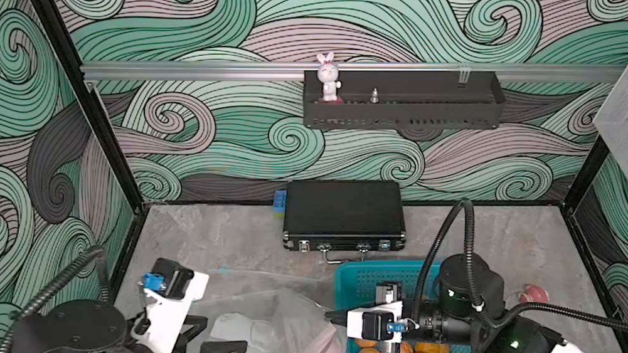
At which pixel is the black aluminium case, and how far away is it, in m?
(311, 207), 1.166 m
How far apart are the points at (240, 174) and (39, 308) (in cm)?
91.8
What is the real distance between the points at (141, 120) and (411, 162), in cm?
67.4
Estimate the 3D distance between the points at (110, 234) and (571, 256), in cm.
115.2
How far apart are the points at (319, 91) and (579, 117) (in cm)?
62.9
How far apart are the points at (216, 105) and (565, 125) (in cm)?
83.4
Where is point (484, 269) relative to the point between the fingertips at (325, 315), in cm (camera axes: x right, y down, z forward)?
18.4, -6.9, -10.7
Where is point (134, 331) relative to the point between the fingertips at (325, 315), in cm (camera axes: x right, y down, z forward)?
-16.9, -1.9, -21.5
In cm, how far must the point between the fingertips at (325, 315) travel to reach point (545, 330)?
27.7
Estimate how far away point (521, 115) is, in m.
1.075
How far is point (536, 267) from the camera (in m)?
1.102
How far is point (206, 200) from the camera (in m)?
1.263
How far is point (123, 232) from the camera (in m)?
1.219
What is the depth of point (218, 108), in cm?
106.3
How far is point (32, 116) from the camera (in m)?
0.860
